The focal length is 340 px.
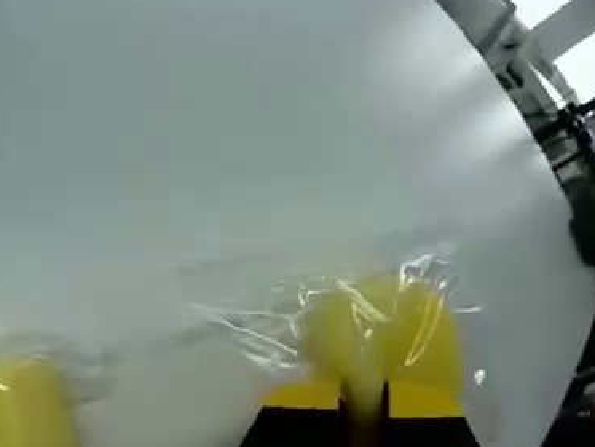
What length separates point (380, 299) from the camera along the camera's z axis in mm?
120

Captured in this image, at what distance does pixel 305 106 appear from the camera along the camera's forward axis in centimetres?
21.1

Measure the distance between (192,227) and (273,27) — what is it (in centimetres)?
17.8

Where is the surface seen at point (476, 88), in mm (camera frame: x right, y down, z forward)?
(273, -215, 445)

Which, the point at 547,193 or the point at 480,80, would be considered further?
the point at 480,80

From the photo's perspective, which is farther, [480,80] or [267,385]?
[480,80]

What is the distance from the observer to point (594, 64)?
235.0cm

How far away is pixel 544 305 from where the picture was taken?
0.913 ft

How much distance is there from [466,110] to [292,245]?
33.3cm

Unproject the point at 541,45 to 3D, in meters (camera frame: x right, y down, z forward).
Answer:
(2.781, -2.156, 2.806)

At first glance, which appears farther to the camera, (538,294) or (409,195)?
(538,294)

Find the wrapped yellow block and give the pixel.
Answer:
(378,331)

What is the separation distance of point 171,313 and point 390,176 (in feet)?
0.549

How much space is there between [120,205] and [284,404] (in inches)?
3.93

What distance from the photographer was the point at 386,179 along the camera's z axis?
0.223 metres

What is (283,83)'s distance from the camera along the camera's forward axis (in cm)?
20.9

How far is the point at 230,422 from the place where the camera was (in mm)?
114

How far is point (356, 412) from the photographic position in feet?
0.321
